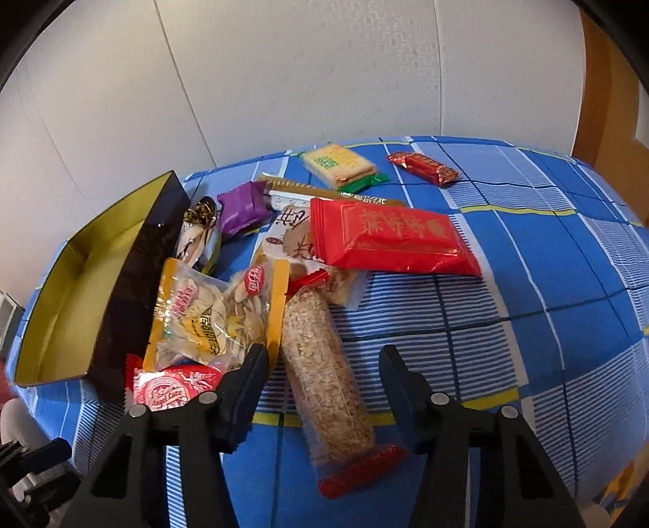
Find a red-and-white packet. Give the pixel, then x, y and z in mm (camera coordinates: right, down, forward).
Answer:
(175, 386), at (-84, 59, 115)

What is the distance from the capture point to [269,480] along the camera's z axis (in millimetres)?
97

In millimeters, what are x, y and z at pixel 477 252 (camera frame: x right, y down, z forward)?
(114, -22, 157)

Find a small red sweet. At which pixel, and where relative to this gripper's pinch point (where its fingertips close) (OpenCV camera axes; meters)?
[423, 167], offset (0.100, -0.152, 0.086)

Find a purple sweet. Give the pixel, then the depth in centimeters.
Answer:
(242,209), 20.6 centimeters

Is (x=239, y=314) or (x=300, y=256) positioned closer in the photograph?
(x=239, y=314)

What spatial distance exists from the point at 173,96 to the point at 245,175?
210 millimetres

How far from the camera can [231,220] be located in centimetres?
20.6

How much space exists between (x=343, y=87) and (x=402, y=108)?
0.309ft

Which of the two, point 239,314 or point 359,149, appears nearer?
point 239,314

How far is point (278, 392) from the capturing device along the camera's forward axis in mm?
127

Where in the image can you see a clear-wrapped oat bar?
[324, 389]

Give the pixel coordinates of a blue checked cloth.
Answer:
[547,285]

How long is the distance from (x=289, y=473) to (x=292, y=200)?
212 millimetres

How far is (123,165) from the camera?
33.6cm

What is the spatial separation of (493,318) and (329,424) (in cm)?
11.3

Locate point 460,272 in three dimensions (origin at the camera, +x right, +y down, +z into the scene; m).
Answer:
(0.090, -0.006, 0.144)

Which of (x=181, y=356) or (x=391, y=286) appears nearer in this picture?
(x=181, y=356)

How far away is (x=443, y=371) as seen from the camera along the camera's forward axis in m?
0.115

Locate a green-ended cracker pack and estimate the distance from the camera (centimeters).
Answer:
[339, 164], 23.3 centimeters

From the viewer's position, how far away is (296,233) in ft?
0.537

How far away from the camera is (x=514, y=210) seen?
0.175m

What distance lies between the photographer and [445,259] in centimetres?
14.2
